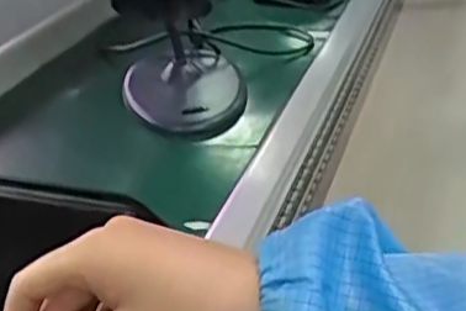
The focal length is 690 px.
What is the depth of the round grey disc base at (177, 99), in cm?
70.3
